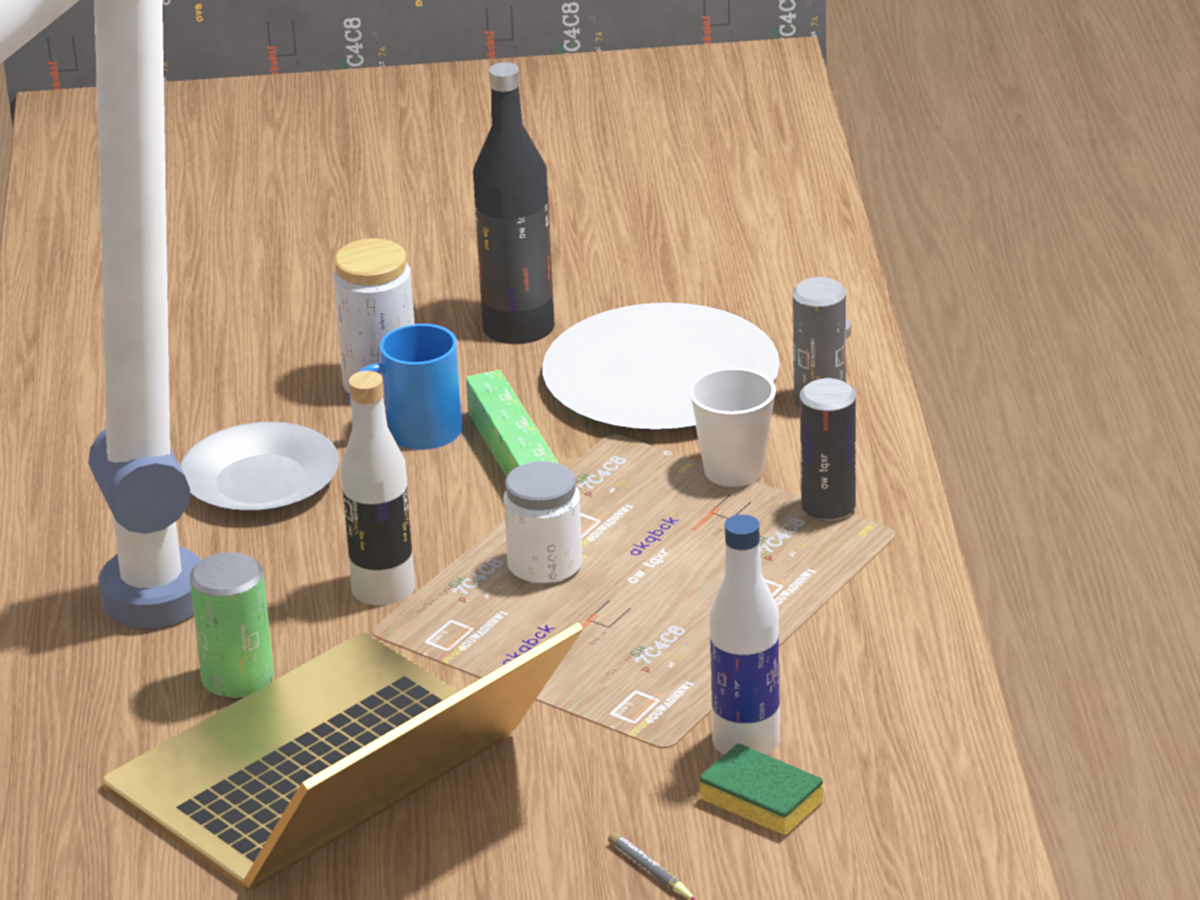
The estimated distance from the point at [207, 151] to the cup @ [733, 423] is 0.94 m.
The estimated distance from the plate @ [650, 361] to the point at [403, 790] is 0.75 m.
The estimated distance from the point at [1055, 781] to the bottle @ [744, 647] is 1.17 m.
